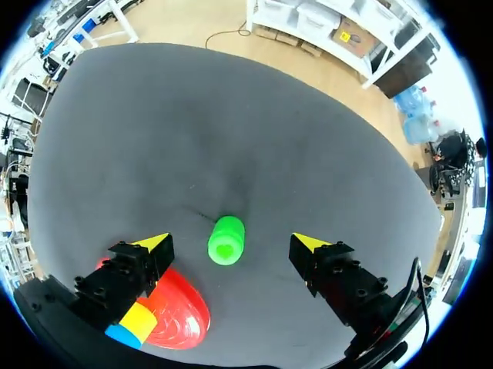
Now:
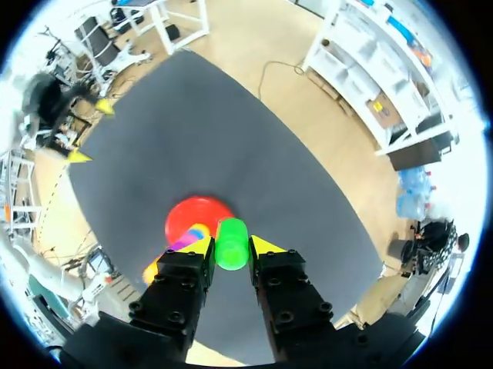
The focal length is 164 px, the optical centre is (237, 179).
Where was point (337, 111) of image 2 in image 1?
[304, 56]
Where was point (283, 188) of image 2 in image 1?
[257, 174]
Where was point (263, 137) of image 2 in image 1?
[175, 87]
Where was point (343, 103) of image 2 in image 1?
[306, 45]
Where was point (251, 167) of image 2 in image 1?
[165, 155]
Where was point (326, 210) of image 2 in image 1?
[369, 181]
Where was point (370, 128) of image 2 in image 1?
[348, 62]
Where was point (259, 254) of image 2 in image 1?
on the gripper
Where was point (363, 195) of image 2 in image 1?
hidden
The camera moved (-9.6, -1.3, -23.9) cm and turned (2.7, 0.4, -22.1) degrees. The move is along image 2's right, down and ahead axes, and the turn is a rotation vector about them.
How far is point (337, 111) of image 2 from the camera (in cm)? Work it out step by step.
In image 1: (304, 56)
Lens distortion: too large to triangulate
Depth ≈ 116.6 cm
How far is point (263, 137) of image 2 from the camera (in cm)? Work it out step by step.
In image 1: (175, 87)
Lens distortion: too large to triangulate
Depth ≈ 40.2 cm
